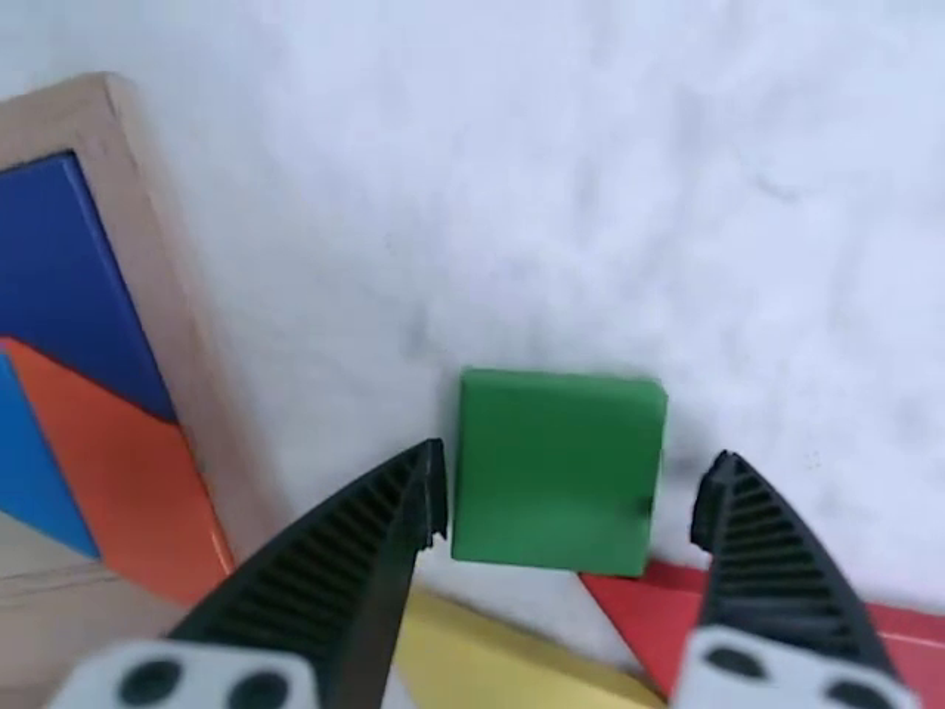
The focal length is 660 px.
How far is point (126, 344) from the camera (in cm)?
11.7
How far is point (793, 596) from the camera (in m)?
0.086
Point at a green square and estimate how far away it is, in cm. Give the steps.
Location: (557, 466)
Endpoints: (455, 463), (658, 479)
Span in pixels = √((658 - 455)² + (479 - 463)²) = 204 px
True span ≈ 3.6 cm
Distance = focal length × true span / span in pixels = 660 × 3.6 / 204 = 11.6 cm
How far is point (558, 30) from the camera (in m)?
0.105
